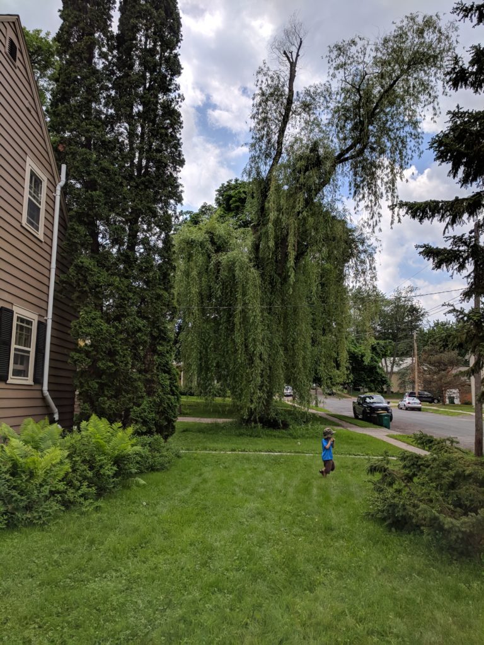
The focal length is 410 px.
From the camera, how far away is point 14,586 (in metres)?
3.37

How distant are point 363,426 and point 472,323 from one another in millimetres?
15632

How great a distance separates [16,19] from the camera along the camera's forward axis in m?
7.60

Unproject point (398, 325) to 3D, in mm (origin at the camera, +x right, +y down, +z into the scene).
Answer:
(23198, 420, 61281)

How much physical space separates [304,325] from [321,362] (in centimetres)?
196

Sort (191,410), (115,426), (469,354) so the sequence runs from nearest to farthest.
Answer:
(469,354), (115,426), (191,410)

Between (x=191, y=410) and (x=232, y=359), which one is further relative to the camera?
(x=191, y=410)

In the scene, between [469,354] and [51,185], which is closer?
[469,354]

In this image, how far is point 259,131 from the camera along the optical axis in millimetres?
14062

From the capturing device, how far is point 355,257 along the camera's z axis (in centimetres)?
1495

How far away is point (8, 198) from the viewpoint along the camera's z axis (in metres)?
7.19

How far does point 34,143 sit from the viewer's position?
8.23 m

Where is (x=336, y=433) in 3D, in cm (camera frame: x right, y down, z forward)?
(334, 392, 1456)

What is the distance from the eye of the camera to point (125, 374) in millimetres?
8227

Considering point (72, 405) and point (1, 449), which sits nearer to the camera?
point (1, 449)

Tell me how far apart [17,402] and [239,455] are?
4.88m

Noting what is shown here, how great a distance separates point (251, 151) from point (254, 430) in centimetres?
947

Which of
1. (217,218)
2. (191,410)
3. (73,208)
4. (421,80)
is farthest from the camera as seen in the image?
(191,410)

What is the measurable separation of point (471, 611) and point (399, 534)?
5.28ft

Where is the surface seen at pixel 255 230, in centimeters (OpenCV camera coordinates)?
(47, -316, 1427)

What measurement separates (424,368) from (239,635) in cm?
4679

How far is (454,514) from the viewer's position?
4.29 meters

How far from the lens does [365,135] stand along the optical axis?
12.6 meters
